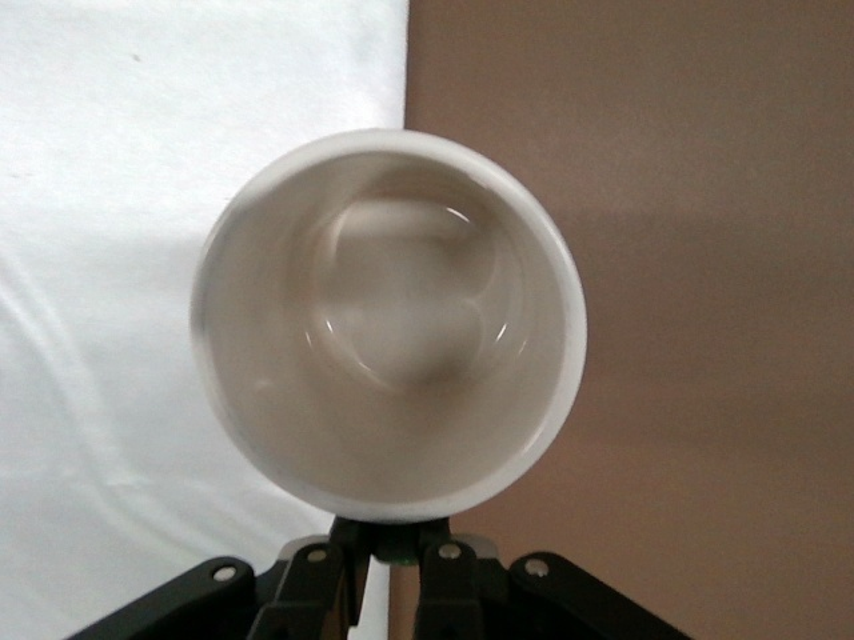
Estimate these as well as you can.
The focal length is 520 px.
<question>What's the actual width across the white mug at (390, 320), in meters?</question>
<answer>Approximately 0.10 meters</answer>
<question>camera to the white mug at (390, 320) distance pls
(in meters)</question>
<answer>Approximately 0.20 meters</answer>
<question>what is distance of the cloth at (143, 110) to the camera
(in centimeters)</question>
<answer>Approximately 27 centimeters</answer>
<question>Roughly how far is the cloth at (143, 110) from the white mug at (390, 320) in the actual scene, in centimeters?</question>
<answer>Approximately 19 centimeters</answer>
